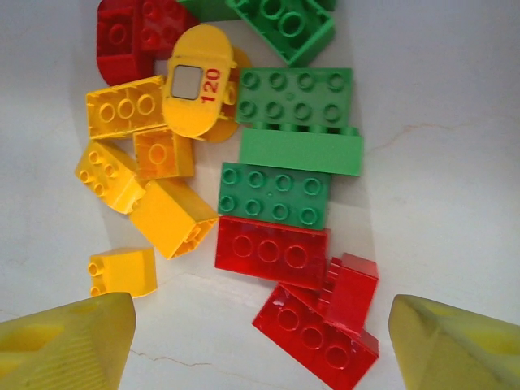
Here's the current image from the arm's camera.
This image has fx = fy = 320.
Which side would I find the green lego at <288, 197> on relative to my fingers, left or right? right
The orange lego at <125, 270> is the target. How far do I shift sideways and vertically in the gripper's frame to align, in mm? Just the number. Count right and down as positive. -93, 70
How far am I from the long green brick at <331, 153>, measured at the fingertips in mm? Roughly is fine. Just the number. 90
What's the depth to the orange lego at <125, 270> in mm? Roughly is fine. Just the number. 216
